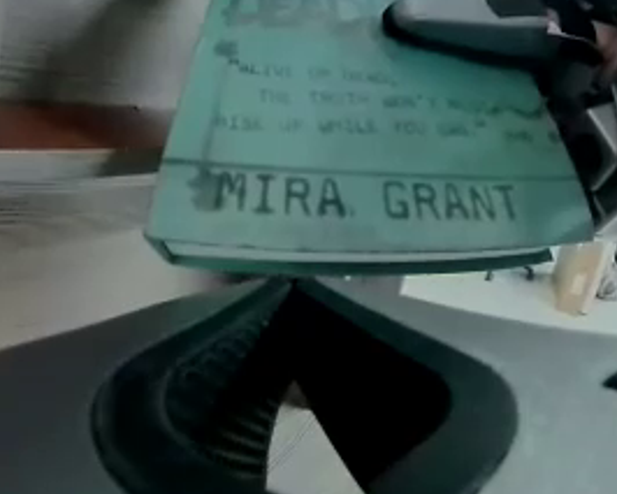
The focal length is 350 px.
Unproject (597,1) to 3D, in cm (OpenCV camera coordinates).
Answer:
(15.1, -10.6, 11.9)

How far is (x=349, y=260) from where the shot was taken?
0.378 feet

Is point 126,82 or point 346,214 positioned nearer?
point 346,214

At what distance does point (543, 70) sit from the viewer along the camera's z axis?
0.141m

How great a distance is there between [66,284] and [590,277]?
2.658 m

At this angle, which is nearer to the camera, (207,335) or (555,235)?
(207,335)

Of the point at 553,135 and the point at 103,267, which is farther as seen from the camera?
the point at 103,267

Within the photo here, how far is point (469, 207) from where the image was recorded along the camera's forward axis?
0.396 feet

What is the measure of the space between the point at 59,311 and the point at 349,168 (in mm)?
281

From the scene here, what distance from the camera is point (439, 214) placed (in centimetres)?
11.9

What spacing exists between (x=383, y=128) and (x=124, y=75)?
8.26 inches

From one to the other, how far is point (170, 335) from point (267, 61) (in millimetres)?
111

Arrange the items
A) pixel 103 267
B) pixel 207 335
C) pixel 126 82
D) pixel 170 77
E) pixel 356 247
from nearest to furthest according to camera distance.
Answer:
pixel 207 335, pixel 356 247, pixel 126 82, pixel 170 77, pixel 103 267

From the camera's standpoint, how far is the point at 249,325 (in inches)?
3.84

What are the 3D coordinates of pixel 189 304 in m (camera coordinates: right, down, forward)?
(-0.034, 0.018, 0.102)

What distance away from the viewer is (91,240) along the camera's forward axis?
10.35 inches

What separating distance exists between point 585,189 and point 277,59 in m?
0.155

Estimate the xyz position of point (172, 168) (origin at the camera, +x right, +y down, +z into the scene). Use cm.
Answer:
(-4.6, -2.5, 11.3)

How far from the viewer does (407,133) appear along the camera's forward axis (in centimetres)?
12.7

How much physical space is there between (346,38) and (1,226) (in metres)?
0.251

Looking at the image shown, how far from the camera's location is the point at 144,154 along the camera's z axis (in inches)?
5.55

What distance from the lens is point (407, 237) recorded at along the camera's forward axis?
11.5 centimetres

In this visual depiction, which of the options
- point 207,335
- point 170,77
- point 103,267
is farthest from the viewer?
point 103,267
